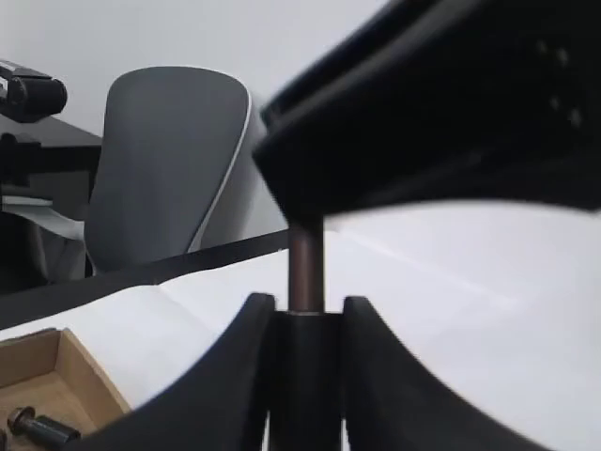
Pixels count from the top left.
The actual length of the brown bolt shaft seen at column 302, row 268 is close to 21 mm.
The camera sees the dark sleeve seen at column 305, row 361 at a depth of 103 mm.
